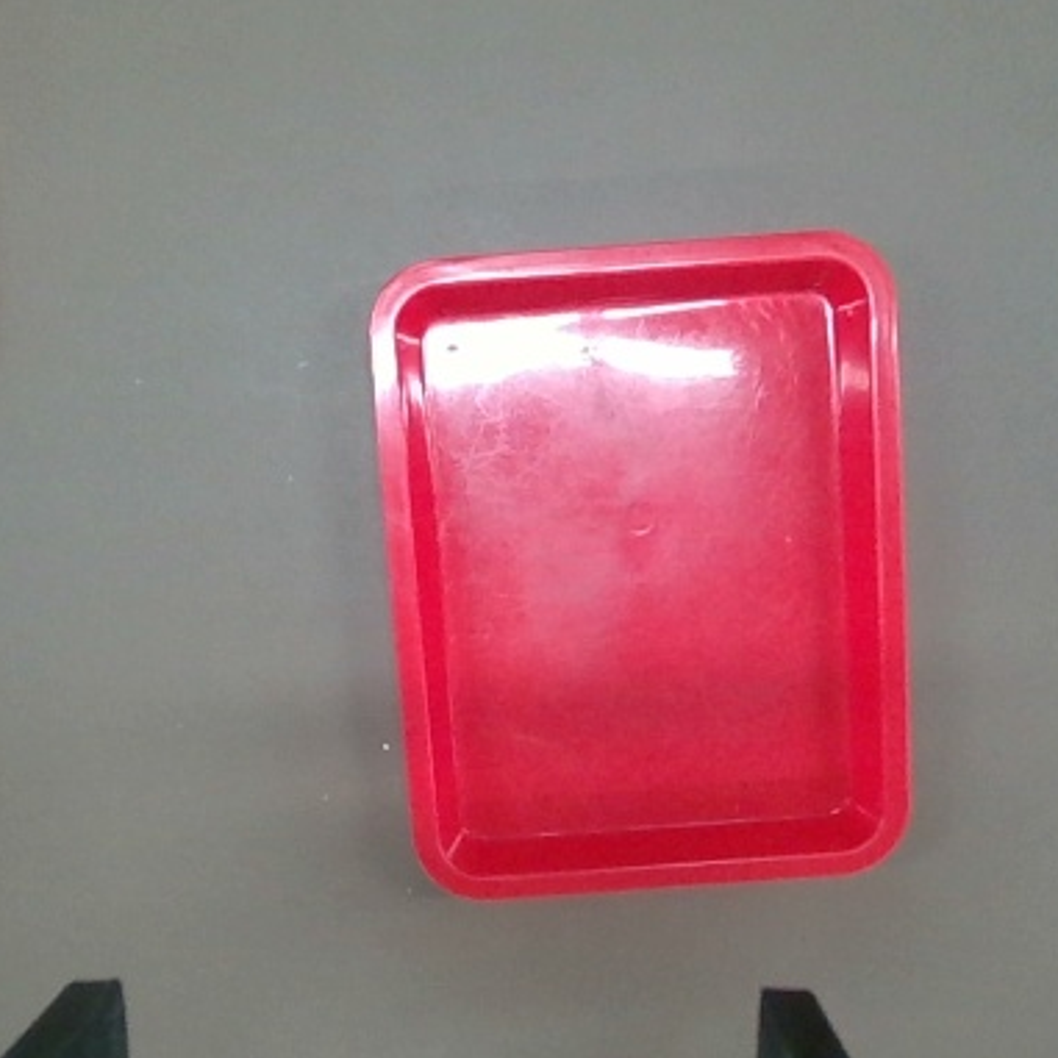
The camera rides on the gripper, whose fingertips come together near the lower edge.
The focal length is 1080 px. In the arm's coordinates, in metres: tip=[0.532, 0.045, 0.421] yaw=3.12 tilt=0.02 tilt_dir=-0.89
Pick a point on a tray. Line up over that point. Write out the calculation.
Tray: pixel (642, 437)
Going straight down, the gripper lands at: (508, 655)
Gap right in the picture ≈ 0.072 m
Gap up in the picture ≈ 0.117 m
Picture right, in the arm's axes = (cos(yaw), sin(yaw)) = (cos(3.12), sin(3.12)) = (-1.000, 0.022)
Picture up, in the arm's axes = (-sin(yaw), cos(yaw)) = (-0.022, -1.000)
Move = gap right · picture right + gap up · picture up = 0.072 · (-1.000, 0.022) + 0.117 · (-0.022, -1.000) = (-0.075, -0.115) m
Target = tip + move = (0.532, 0.045) + (-0.075, -0.115) = (0.457, -0.070) m
Length of the move = √((-0.075)² + (-0.115)²) = 0.137 m
Lined up before moving (within 0.02 m)? 0.137 ≥ 0.02, so no
